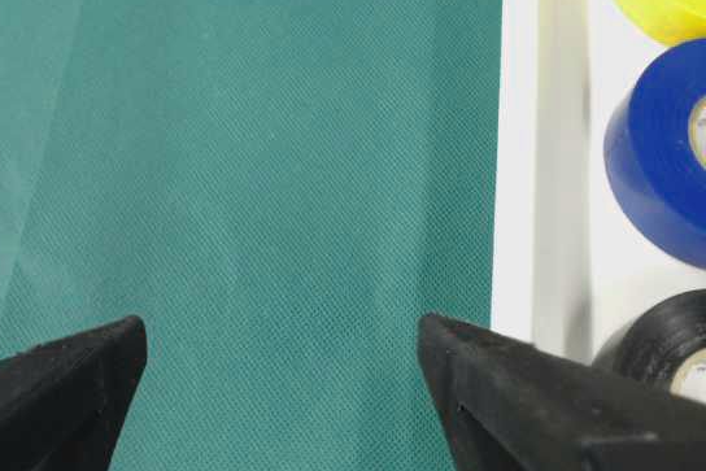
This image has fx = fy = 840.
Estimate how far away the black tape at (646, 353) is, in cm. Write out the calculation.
Physical size ~ 1.6 cm
Edges: (639, 318), (685, 359)
Size in the image = sqrt((685 - 639)**2 + (359 - 318)**2) = 62 px
Depth = focal length * physical size / size in the image = 840 * 1.6 / 62 = 21.7 cm
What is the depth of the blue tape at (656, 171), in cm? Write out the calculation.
Physical size ~ 5.6 cm
Edges: (655, 61), (655, 243)
Size in the image = 243 - 61 = 182 px
Depth = focal length * physical size / size in the image = 840 * 5.6 / 182 = 25.8 cm
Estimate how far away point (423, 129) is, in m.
0.273
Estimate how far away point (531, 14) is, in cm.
23.8
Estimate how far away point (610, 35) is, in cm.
28.7
